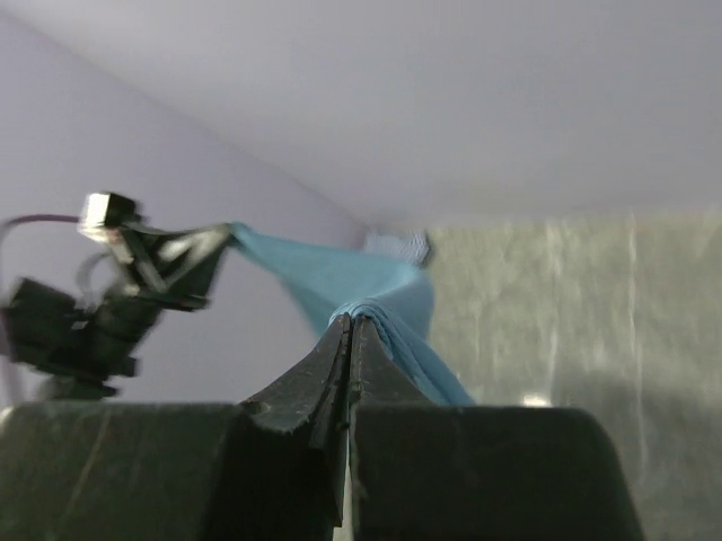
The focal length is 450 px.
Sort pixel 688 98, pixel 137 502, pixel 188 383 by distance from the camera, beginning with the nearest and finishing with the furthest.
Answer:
pixel 137 502, pixel 688 98, pixel 188 383

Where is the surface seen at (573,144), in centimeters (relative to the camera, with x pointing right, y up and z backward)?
(23.1, 14.0, -50.0)

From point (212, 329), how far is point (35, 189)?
362mm

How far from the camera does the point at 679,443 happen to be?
18.25 inches

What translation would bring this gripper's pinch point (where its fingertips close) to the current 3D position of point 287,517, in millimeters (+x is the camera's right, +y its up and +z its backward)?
(-5, -13, 94)

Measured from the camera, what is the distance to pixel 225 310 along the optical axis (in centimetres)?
85.5

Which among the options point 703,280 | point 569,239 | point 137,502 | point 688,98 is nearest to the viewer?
point 137,502

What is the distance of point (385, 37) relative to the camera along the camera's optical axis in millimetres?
441

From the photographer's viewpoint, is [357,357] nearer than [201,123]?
Yes

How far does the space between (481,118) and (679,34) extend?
0.687 ft

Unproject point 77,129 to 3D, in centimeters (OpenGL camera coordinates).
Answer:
(-46.6, 22.2, -70.0)

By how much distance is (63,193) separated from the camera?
69.5 centimetres

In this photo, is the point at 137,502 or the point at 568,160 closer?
the point at 137,502

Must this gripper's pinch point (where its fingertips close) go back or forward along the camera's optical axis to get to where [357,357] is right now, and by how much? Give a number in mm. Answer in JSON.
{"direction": "back", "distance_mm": 48}

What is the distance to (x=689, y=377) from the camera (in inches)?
18.86

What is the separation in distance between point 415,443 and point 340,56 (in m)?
0.524

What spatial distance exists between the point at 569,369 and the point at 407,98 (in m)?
0.401

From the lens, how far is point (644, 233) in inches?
22.63

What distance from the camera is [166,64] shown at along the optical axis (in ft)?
2.099

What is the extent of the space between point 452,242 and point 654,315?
0.370 meters

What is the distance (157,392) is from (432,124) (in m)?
0.651

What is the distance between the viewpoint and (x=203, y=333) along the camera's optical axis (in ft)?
2.730

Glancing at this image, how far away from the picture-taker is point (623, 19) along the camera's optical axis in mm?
337

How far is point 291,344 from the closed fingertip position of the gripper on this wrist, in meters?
0.819

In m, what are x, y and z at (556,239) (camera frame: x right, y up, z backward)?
(0.283, 0.043, -0.669)

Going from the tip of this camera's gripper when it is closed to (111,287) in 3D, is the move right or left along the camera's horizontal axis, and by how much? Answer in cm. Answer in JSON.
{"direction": "left", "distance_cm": 24.3}

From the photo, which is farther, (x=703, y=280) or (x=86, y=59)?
(x=86, y=59)
